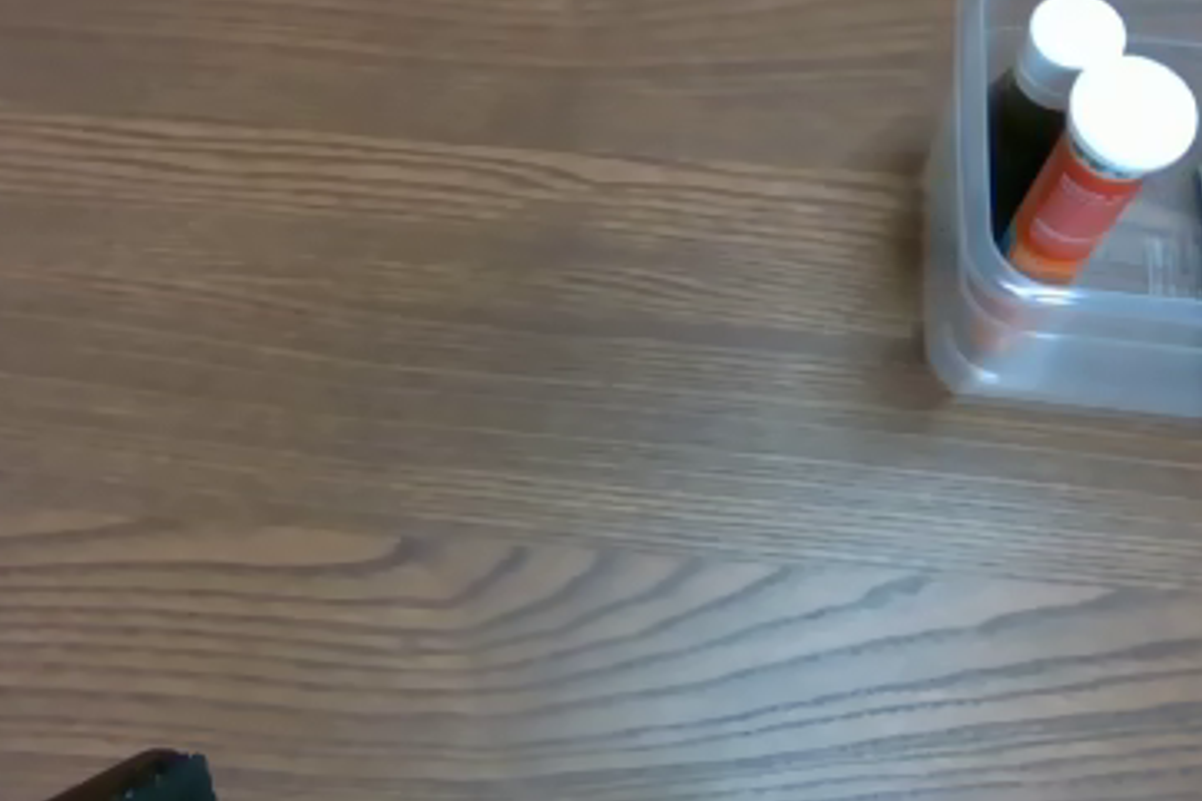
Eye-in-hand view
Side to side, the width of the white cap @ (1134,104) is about 3.4cm.
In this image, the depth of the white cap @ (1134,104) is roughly 28.6cm.
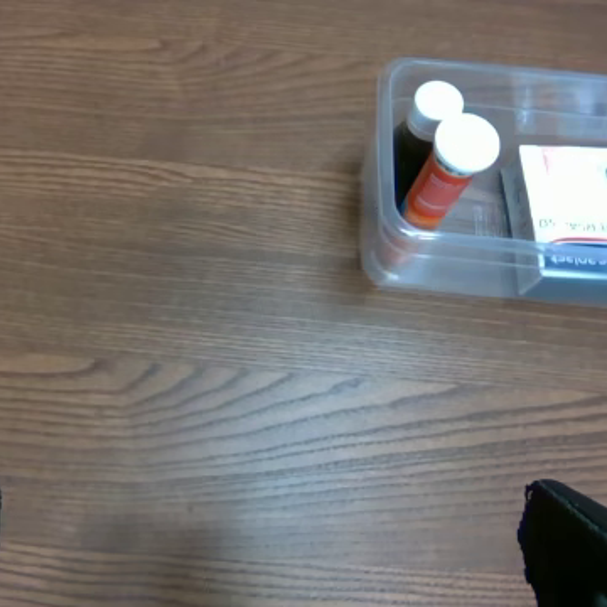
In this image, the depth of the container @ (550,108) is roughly 37.9cm.
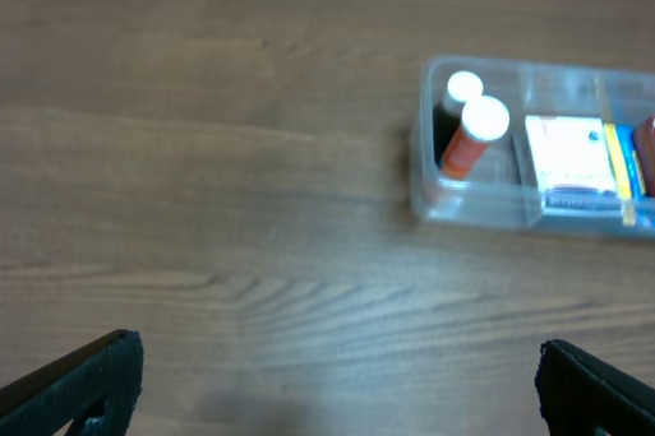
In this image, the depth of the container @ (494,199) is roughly 35.4cm.
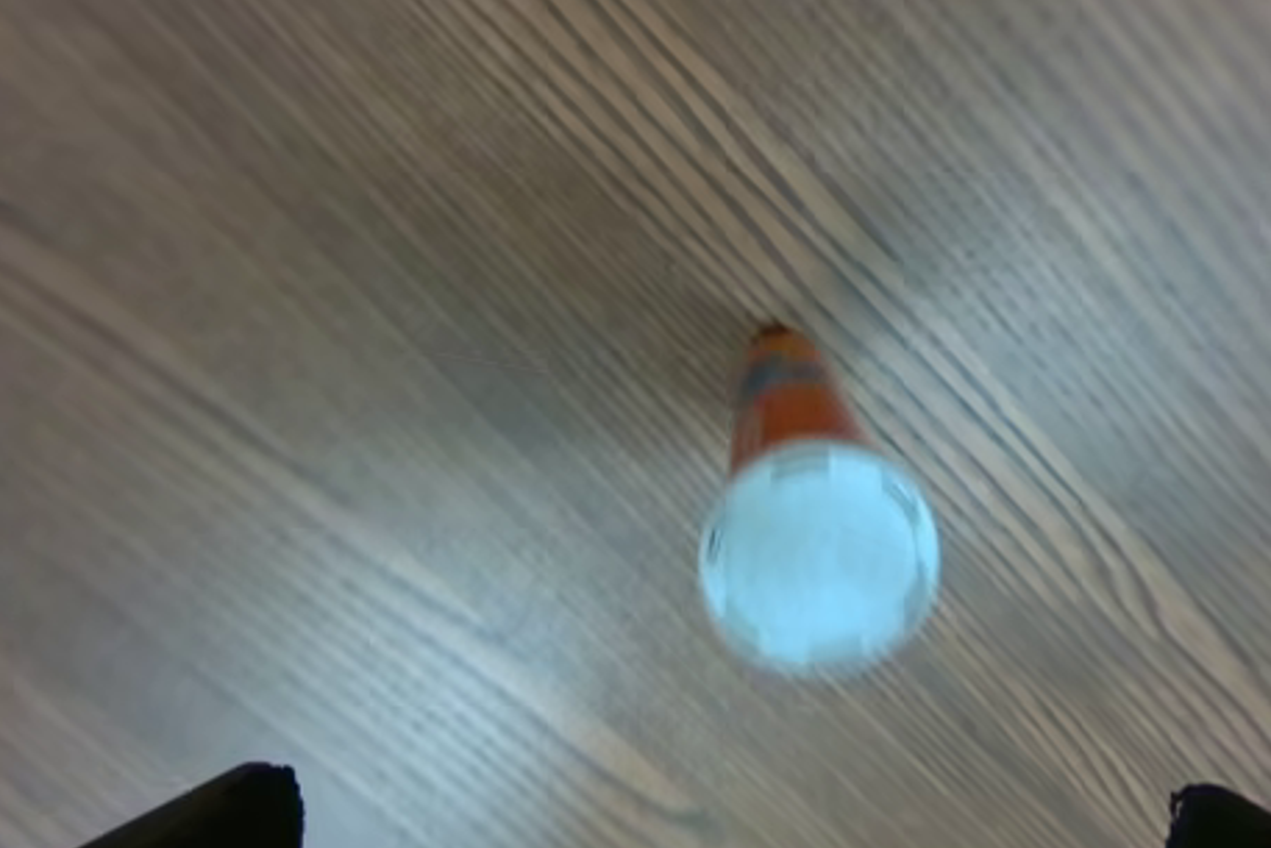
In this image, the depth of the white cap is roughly 12.4cm.
